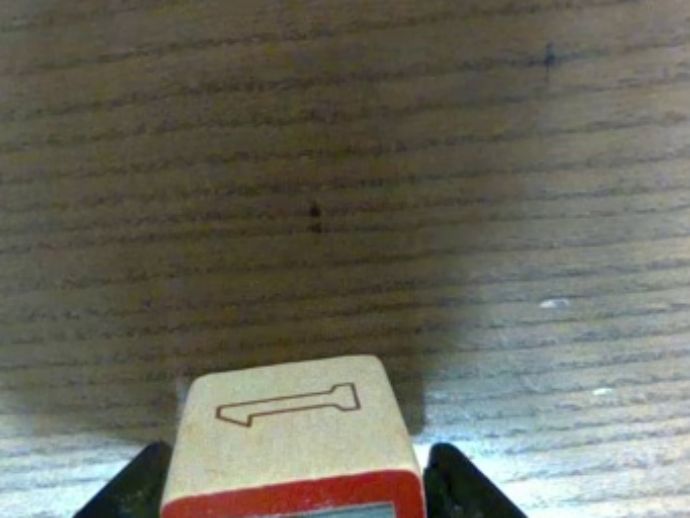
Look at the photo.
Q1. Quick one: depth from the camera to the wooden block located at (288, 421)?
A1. 0.083 metres.

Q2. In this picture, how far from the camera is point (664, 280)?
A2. 0.103 metres.

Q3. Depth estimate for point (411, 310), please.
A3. 0.100 metres.

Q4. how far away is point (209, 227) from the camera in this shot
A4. 0.092 metres.

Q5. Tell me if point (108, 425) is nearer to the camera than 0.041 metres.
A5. Nope.

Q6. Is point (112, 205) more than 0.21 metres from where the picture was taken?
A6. Nope.

